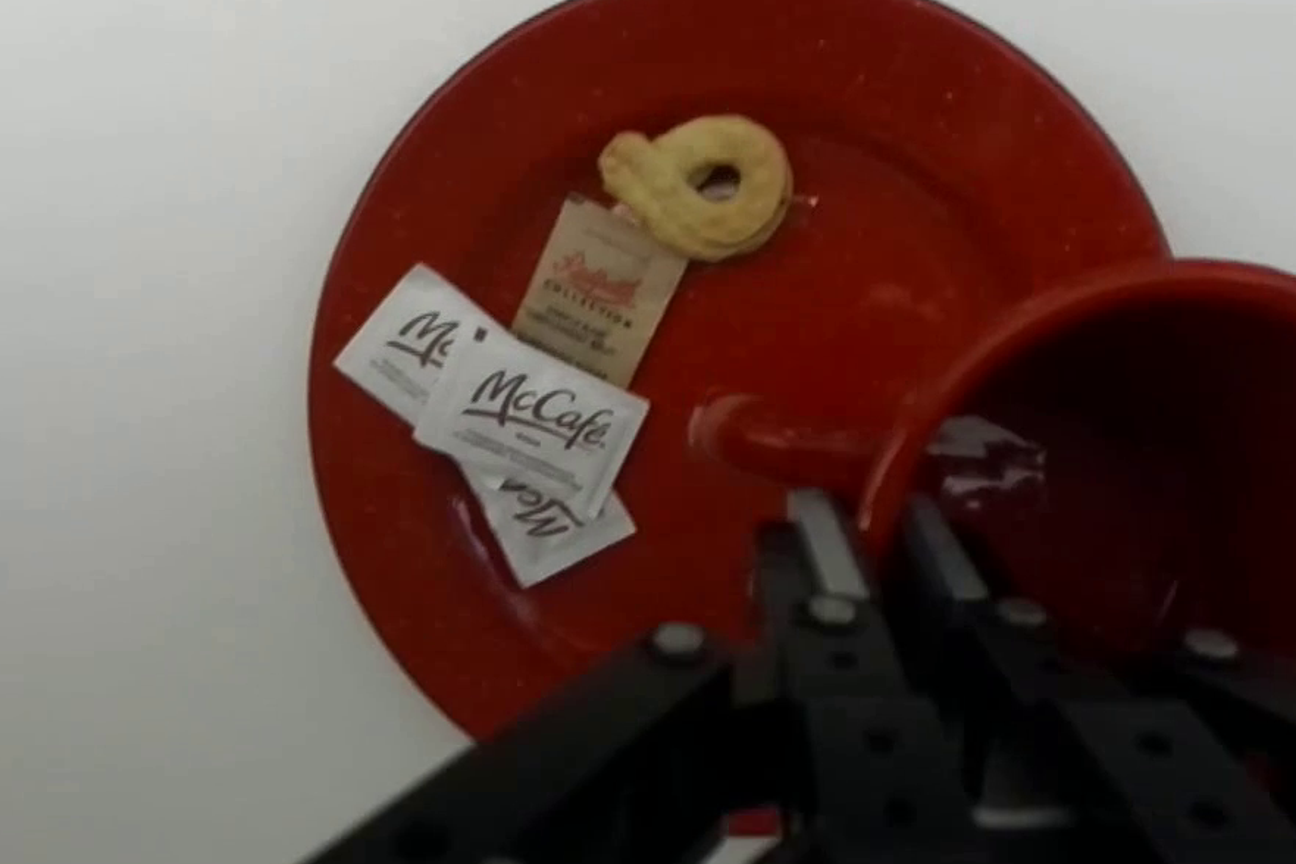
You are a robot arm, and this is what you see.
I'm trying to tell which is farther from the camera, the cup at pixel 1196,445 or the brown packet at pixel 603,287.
brown packet

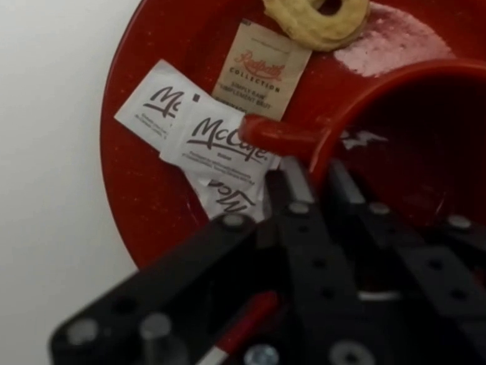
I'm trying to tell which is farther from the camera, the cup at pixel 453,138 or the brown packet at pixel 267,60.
brown packet

